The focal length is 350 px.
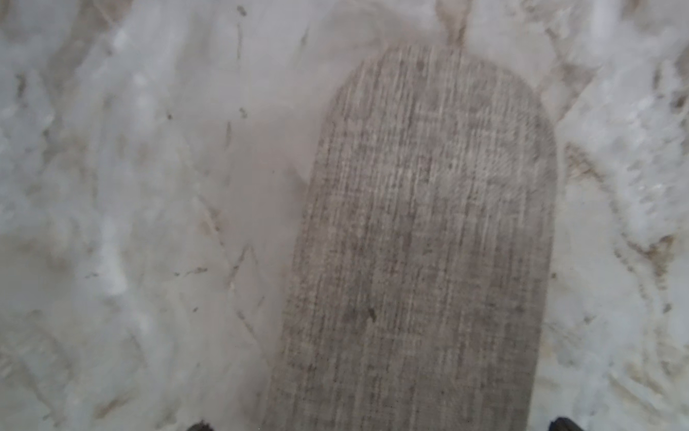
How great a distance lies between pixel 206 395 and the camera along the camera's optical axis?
0.354ft

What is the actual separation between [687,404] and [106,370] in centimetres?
18.0

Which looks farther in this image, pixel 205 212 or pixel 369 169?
pixel 205 212

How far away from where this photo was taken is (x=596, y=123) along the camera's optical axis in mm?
105

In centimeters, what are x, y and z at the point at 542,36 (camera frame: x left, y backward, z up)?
(-6.4, -11.0, 5.3)

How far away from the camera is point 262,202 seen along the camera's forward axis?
0.370ft

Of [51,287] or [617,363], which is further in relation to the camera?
[51,287]

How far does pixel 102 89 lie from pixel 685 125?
0.186 meters

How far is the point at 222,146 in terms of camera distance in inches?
4.56

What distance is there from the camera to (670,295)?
97 mm

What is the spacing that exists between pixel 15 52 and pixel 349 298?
0.131 metres

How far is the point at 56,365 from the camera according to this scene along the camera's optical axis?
0.114m

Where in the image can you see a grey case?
(419, 270)

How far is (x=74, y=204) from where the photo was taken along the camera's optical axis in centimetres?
11.9

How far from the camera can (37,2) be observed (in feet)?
0.417

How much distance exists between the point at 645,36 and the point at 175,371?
17.8cm

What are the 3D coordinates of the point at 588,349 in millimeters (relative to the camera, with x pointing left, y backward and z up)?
(-76, -97, -39)
